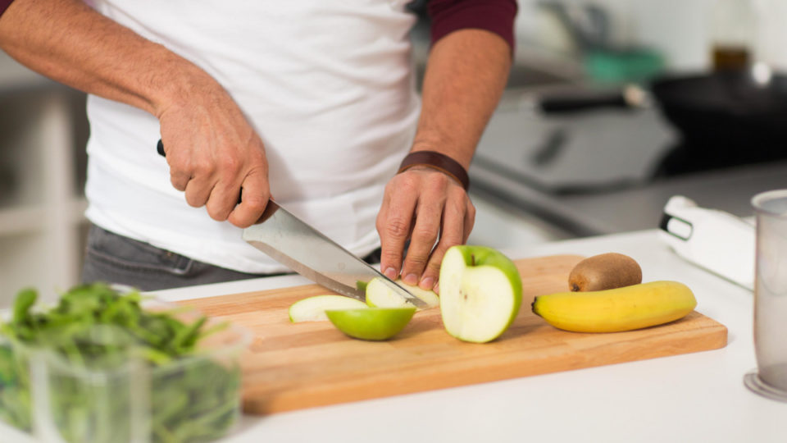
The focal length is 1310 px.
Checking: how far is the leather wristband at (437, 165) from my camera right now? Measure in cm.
119.4
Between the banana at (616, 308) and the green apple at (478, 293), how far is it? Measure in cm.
11.5
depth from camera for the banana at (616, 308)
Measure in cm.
105.2
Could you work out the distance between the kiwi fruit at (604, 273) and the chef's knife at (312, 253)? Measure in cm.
25.7
